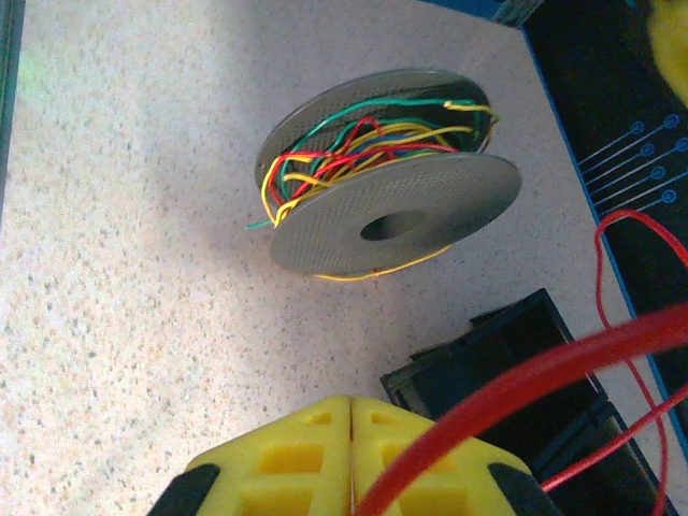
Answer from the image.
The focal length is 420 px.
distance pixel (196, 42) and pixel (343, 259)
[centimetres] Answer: 29.5 centimetres
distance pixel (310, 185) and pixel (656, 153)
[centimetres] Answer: 54.7 centimetres
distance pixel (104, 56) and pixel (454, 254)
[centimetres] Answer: 41.4 centimetres
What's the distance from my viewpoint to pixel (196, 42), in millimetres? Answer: 452 millimetres
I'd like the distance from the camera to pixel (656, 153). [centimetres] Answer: 57.2 centimetres
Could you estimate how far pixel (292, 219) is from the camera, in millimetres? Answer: 272 millimetres
